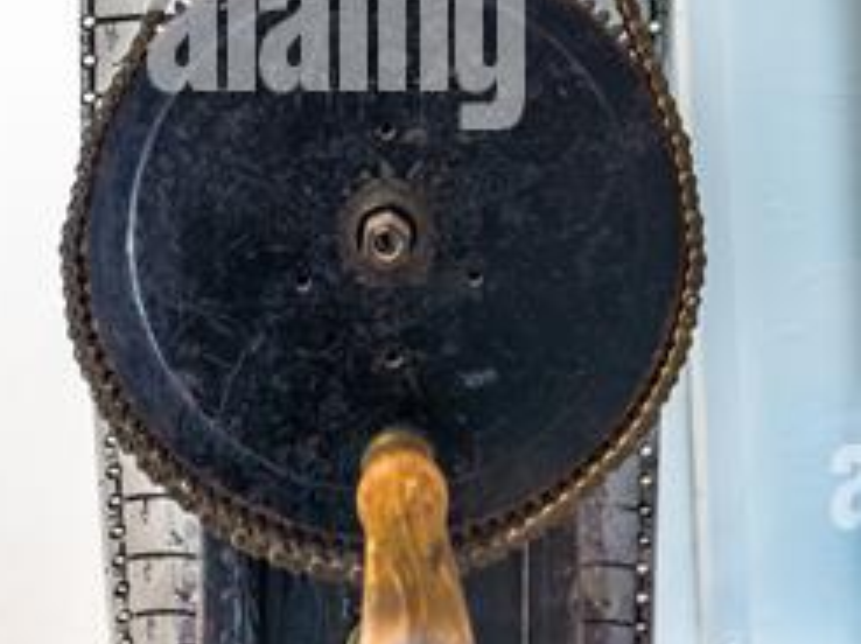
In camera coordinates, the wooden crank handle has a depth of 0.751 m.
The picture puts the toothed gear wheel at a depth of 0.874 m.
Looking at the spot at pixel (750, 334) and the spot at pixel (530, 362), the camera sits closer to the spot at pixel (530, 362).
The camera depth at the spot at pixel (432, 141) is 0.881 m.
Measured in 3D, the distance from the toothed gear wheel at (386, 267) to the wooden crank handle at (411, 610) is 0.158 m.
